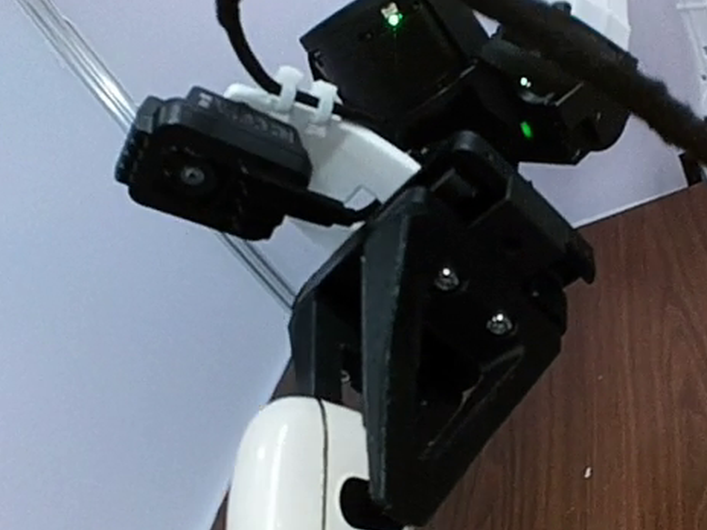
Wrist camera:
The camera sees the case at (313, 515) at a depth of 0.096 m.
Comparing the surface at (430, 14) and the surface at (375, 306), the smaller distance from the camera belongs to the surface at (375, 306).
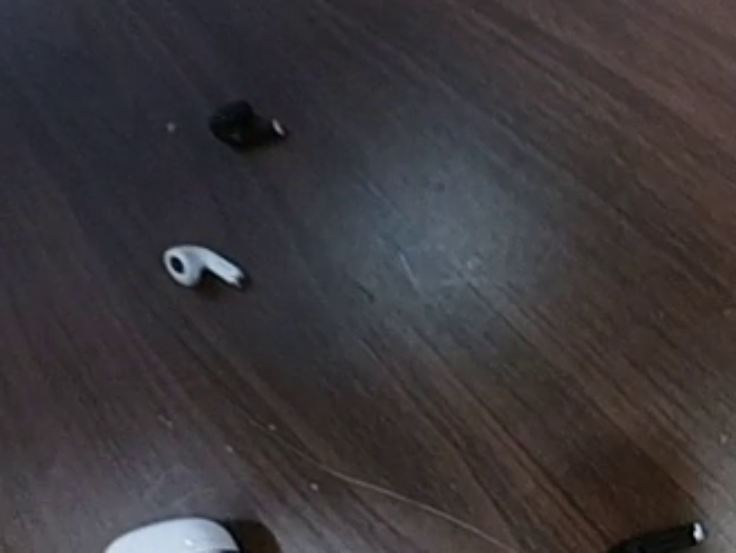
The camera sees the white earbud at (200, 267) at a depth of 0.280 m.
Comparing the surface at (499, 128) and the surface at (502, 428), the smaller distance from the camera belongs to the surface at (502, 428).
